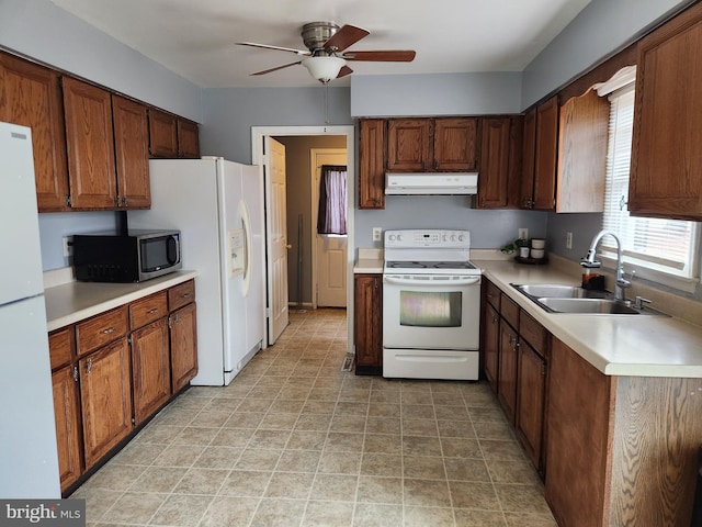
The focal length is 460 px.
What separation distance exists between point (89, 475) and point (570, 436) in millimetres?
2276

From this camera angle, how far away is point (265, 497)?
2168 mm

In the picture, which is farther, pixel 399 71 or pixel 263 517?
pixel 399 71

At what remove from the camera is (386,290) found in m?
3.52

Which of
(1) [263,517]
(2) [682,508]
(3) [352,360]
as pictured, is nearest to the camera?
(2) [682,508]

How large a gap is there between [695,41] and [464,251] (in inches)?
100

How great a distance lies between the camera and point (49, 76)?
91.4 inches

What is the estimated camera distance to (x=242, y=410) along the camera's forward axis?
3.09m

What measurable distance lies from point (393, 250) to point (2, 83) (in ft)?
9.33

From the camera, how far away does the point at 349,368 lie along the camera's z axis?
12.7 feet

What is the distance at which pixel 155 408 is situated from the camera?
113 inches

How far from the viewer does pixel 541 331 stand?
216 centimetres

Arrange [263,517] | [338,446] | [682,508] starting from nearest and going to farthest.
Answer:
1. [682,508]
2. [263,517]
3. [338,446]

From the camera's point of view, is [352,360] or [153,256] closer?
[153,256]

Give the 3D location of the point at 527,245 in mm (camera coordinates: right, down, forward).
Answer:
(1470, -151, 3820)

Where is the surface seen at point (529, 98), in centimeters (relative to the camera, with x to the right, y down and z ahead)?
(131, -121, 336)

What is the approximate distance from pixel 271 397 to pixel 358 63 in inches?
98.4

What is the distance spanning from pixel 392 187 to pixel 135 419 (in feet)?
7.86

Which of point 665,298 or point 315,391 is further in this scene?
point 315,391

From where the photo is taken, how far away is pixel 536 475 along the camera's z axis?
2.32 m

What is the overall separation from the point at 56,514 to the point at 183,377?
1.47 m

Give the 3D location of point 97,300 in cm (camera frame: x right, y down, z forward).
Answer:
(-130, 19, 234)

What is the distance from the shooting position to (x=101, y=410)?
2.31 metres
